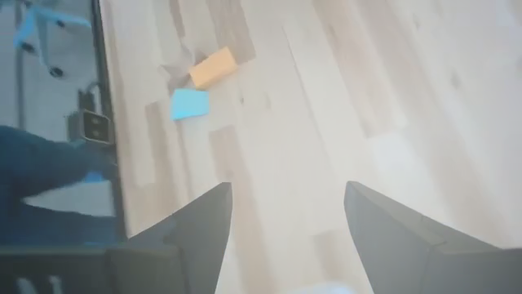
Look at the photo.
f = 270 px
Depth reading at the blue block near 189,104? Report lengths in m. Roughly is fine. The blue block near 189,104 sits about 0.34 meters away.
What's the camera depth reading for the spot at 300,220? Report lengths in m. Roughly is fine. Around 0.29 meters.
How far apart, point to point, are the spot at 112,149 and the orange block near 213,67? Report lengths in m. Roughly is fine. It comes to 0.19 meters.
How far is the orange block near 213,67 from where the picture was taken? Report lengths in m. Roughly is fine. Looks like 0.34 meters.
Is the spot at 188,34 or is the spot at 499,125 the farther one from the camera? Probably the spot at 188,34.
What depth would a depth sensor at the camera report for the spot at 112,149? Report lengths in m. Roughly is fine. 0.37 meters, roughly.
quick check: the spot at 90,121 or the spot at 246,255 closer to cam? The spot at 246,255 is closer to the camera.
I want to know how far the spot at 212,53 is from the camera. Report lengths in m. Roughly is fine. Somewhere near 0.36 meters.
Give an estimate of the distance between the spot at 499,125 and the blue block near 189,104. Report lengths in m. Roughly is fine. Around 0.33 meters, point to point.
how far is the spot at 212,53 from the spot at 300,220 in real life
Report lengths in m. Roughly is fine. That's roughly 0.25 meters.
